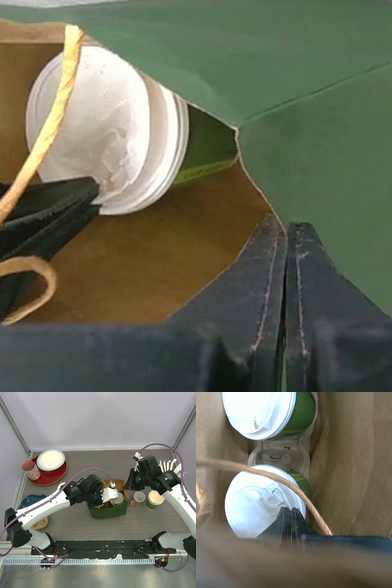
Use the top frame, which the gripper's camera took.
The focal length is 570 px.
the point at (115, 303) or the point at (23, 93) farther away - the point at (23, 93)
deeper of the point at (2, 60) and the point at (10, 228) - the point at (2, 60)
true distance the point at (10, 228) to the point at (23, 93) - 97 millimeters
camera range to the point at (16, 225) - 242 millimeters
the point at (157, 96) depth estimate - 269 millimeters
